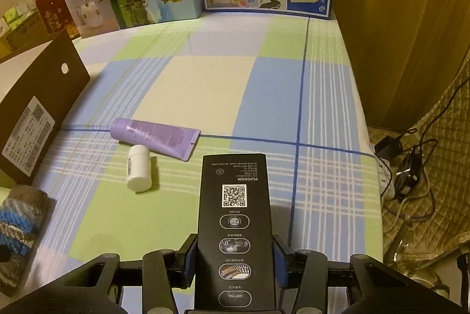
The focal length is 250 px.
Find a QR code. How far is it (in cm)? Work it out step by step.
Position in the image: (234, 195)
Edges: (222, 196), (246, 195)
Span in pixels = √((246 - 222)² + (196 - 195)²) = 24 px
Physical span ≈ 1.2 cm
Distance from the camera = focal length × physical span / span in pixels = 250 × 1.2 / 24 = 12.5 cm
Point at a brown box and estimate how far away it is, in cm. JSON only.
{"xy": [18, 133], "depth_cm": 25.2}
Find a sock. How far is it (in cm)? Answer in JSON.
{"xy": [28, 214], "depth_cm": 22.7}
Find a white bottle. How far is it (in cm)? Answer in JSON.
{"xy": [139, 173], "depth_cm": 24.7}
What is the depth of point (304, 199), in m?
0.242
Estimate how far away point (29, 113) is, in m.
0.267
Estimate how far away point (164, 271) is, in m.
0.080
